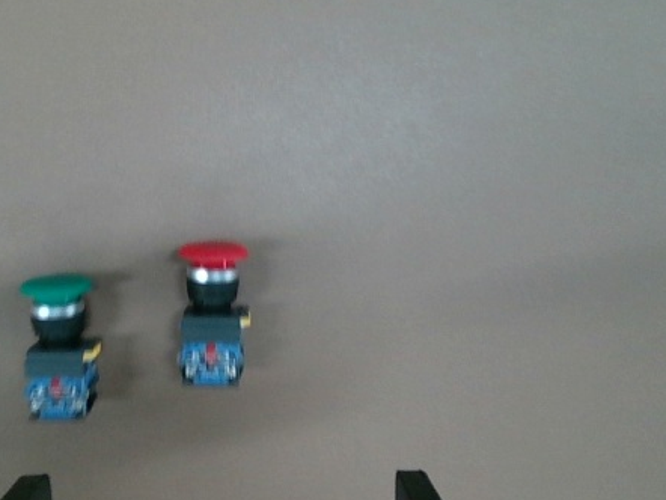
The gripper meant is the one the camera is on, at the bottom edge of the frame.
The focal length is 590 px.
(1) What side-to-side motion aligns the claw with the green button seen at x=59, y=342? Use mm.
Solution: 102 millimetres to the left.
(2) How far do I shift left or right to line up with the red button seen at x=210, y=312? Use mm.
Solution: 17 millimetres to the left.
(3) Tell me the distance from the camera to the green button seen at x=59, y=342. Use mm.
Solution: Roughly 328 millimetres.
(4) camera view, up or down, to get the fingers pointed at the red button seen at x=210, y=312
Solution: Up.
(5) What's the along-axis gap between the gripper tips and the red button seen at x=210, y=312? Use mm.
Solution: Roughly 169 millimetres.
